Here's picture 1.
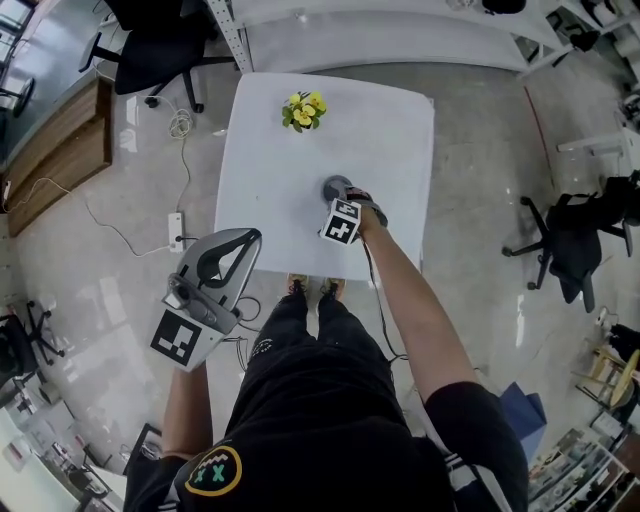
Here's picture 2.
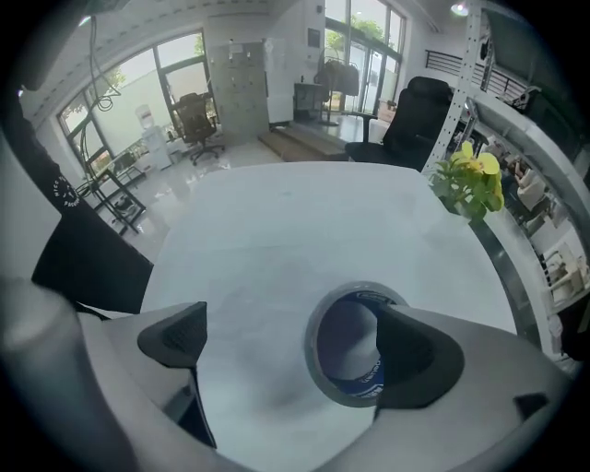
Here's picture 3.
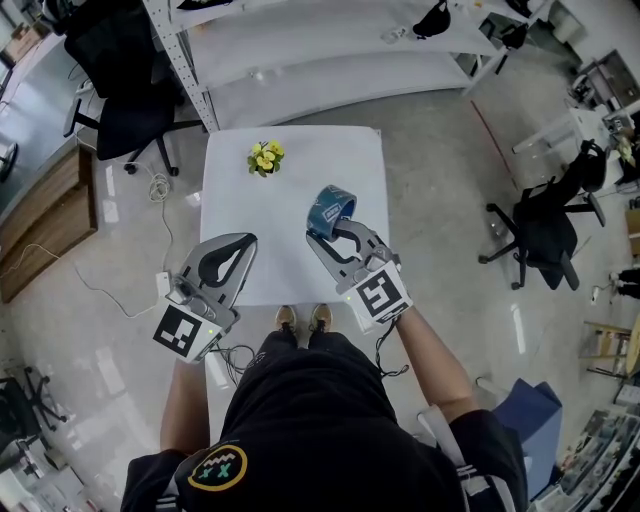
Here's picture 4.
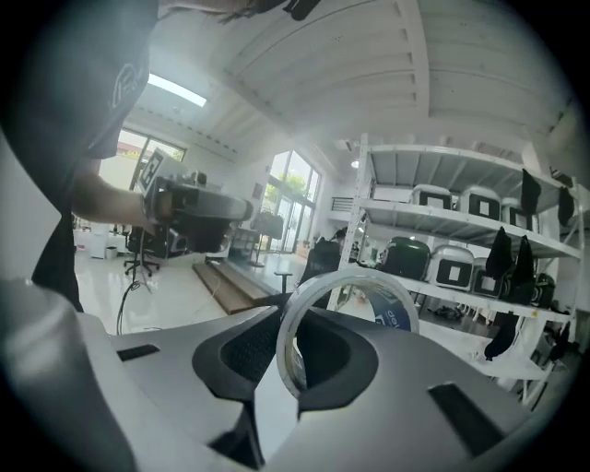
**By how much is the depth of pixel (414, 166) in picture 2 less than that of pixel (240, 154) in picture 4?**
2548mm

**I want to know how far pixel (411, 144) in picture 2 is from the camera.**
roughly 743mm

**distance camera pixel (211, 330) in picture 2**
roughly 122mm

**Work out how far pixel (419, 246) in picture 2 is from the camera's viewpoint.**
roughly 177mm

